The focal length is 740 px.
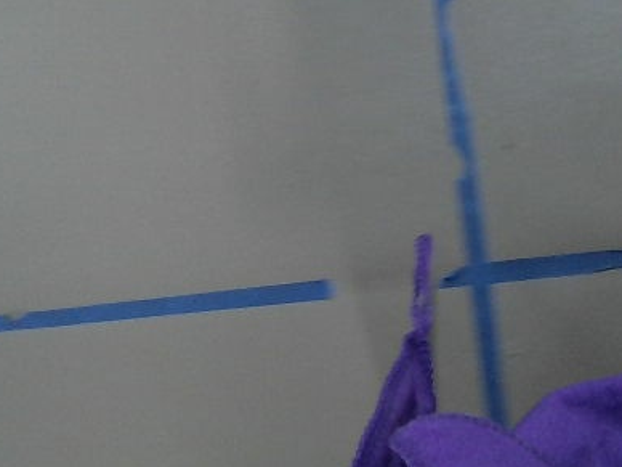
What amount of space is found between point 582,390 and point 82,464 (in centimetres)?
26.5

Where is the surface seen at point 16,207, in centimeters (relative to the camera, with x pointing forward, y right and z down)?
(43.3, -17.1, -1.5)

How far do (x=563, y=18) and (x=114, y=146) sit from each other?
0.24 meters

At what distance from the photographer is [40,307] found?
1.384 ft

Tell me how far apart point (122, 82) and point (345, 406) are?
0.22 metres

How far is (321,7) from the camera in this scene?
381mm

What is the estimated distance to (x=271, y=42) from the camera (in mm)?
388

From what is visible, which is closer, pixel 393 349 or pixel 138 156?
pixel 393 349

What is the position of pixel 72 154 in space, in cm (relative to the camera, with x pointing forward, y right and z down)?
(42.3, -13.5, -4.5)

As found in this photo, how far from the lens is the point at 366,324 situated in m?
0.36

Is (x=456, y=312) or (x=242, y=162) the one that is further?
(x=242, y=162)

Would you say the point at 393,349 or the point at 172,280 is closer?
the point at 393,349

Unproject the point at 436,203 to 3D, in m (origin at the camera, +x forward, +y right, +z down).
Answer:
(0.353, 0.060, -0.014)

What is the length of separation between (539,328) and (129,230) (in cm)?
22.0

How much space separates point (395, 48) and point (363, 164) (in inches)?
2.30

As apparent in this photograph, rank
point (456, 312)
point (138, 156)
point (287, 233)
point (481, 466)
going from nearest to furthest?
point (481, 466), point (456, 312), point (287, 233), point (138, 156)

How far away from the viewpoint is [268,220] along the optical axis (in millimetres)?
381

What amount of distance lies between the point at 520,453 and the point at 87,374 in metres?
0.27

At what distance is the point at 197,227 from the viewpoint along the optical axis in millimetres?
393

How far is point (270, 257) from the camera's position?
37.9 cm

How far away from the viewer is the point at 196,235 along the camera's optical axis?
15.49 inches

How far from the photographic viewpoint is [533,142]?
340 mm

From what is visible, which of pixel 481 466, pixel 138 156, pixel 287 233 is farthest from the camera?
pixel 138 156
